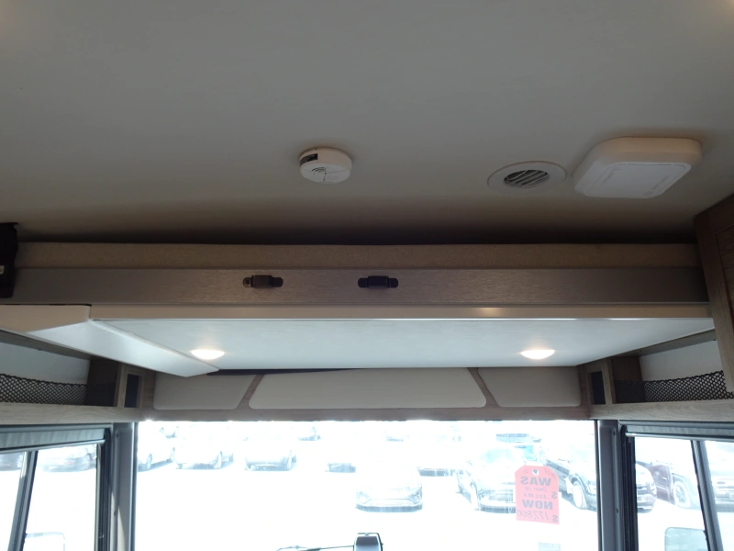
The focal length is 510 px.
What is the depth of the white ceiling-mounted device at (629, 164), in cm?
103.3
